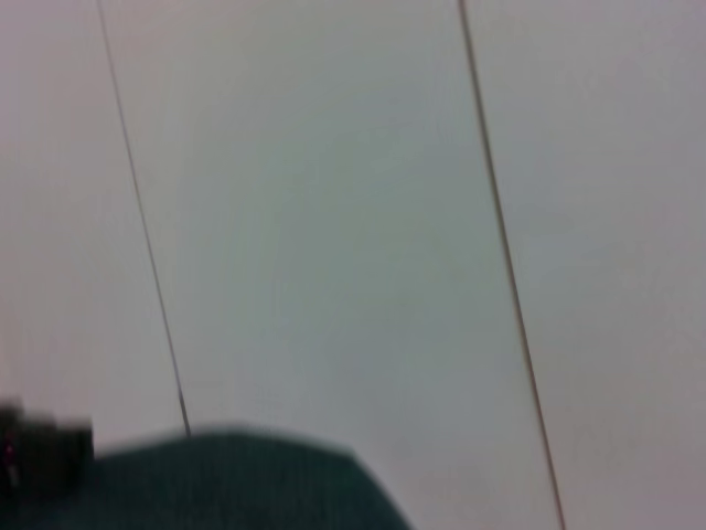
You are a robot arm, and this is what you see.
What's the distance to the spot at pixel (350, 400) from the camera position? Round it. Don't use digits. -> forty-nine centimetres
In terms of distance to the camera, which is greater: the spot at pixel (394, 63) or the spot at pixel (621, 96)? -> the spot at pixel (394, 63)
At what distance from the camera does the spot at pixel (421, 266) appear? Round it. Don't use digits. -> forty-three centimetres
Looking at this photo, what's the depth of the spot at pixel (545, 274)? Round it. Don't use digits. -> thirty-nine centimetres
